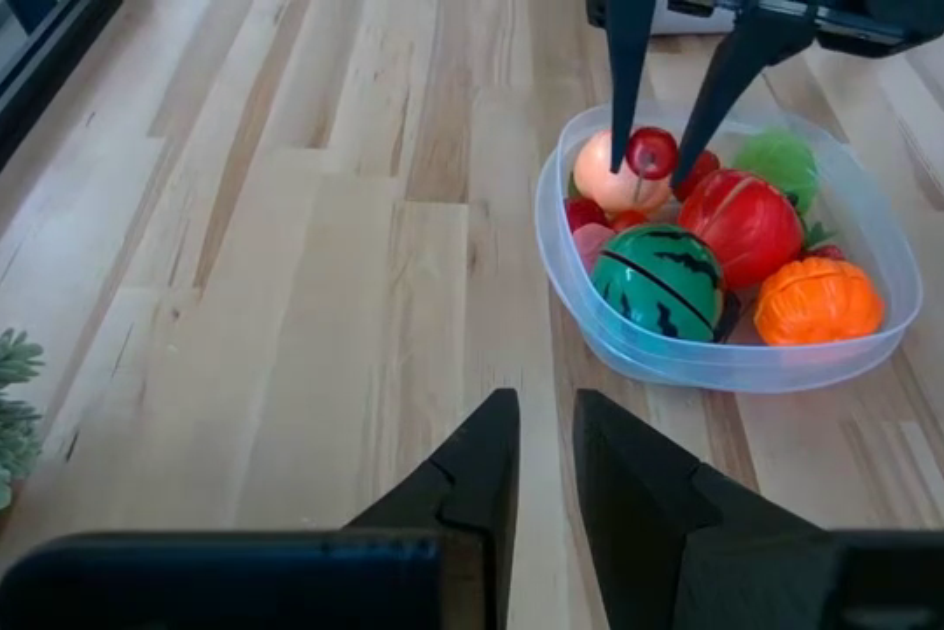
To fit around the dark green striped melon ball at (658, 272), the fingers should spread 5.7 cm.
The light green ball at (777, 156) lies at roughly 29.1 cm from the camera.
